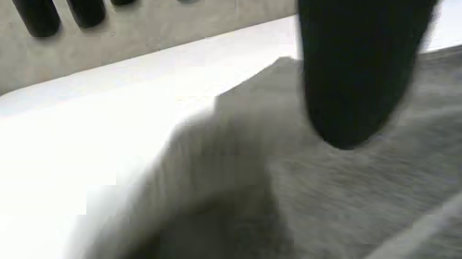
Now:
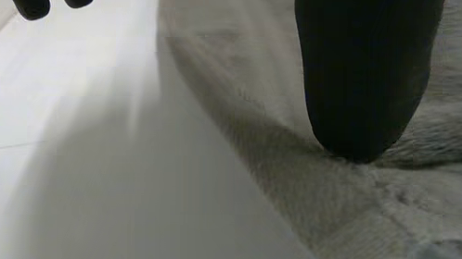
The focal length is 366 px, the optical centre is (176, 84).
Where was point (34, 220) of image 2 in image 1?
out of view
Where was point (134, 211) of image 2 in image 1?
out of view
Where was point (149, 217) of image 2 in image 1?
out of view
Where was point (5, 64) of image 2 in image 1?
out of view
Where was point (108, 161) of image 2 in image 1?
out of view
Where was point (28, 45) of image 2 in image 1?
out of view
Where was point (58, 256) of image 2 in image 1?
out of view
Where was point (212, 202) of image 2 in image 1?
out of view
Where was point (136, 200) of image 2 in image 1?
out of view
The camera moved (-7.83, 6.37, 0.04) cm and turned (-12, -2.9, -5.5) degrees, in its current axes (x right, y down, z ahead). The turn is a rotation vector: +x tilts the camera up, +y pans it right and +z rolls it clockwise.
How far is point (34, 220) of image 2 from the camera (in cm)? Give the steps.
In image 1: out of view, so can't triangulate
Depth by eye ≈ 22.8 cm
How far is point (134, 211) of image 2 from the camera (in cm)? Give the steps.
In image 1: out of view, so can't triangulate
Depth by eye ≈ 21.9 cm
